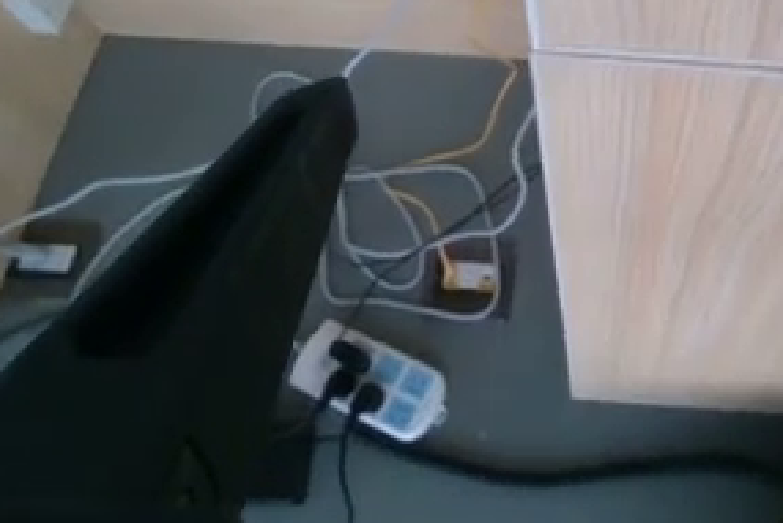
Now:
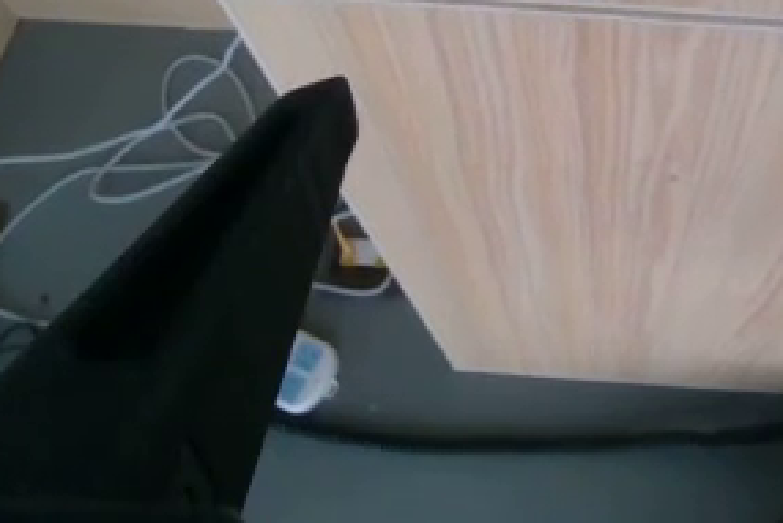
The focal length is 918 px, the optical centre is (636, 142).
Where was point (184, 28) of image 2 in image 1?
[272, 45]
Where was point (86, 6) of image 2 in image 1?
[175, 22]
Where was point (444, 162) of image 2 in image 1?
[682, 214]
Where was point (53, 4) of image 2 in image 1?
[141, 19]
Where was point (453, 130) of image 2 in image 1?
[709, 185]
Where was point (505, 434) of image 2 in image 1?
[621, 461]
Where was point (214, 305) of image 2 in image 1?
on the gripper
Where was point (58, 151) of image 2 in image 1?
[152, 172]
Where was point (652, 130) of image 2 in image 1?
out of view
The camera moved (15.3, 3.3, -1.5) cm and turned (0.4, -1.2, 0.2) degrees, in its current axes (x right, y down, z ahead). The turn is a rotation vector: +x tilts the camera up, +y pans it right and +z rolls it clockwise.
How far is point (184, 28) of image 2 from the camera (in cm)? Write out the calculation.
Match in image 1: (272, 45)
Lens distortion: small
Corrected for the turn = (272, 45) rotated by (-0.4, 1.2, -0.2) degrees = (294, 53)
Parallax in x = 294 - 184 = 110 px
Pixels from centre = 294 - 636 = -342 px
Depth = (focal length · move right - pixels from centre · move ahead) / parallax = (918 · 15.3 - (-342) · (-1.5)) / 110 = (14045.4 - 513) / 110 = 13532.4 / 110 = 123.0 cm
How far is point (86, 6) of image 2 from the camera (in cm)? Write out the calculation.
Match in image 1: (175, 22)
Lens distortion: small
Corrected for the turn = (175, 22) rotated by (-0.4, 1.2, -0.2) degrees = (199, 31)
Parallax in x = 199 - 86 = 113 px
Pixels from centre = 199 - 636 = -437 px
Depth = (focal length · move right - pixels from centre · move ahead) / parallax = (918 · 15.3 - (-437) · (-1.5)) / 113 = (14045.4 - 655.5) / 113 = 13389.9 / 113 = 118.5 cm
